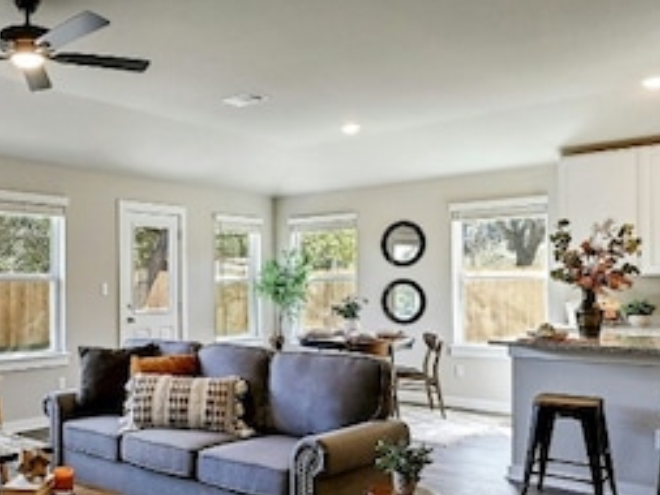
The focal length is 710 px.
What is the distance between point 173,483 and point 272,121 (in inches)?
142

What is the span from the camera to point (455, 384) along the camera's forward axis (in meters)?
8.23

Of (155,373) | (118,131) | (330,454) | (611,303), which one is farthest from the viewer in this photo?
(611,303)

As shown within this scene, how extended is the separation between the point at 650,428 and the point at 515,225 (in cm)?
342

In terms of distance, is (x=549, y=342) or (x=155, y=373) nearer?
(x=155, y=373)

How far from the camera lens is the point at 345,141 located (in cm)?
744

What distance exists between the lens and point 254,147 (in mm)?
7325

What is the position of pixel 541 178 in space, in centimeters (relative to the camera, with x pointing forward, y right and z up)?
(789, 192, 66)

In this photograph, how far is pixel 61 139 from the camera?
5844 millimetres

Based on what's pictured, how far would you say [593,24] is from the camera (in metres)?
4.57

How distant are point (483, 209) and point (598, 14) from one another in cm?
384

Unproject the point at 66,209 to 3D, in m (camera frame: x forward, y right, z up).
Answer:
(6.49, -2.52, 0.38)

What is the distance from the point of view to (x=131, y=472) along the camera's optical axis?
3.85 m

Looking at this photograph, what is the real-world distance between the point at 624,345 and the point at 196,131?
3686mm

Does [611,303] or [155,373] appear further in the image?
[611,303]

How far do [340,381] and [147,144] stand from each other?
11.5 feet

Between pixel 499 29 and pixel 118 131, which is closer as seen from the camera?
pixel 499 29

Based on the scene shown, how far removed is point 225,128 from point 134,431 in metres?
3.40

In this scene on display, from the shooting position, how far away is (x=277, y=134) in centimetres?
692

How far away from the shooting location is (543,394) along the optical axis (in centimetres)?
505

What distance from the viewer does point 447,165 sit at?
8.00 metres

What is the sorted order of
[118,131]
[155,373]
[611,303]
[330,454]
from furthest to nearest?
[611,303], [118,131], [155,373], [330,454]

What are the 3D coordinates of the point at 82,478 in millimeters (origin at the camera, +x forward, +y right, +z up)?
(4110, -1511, -1424)
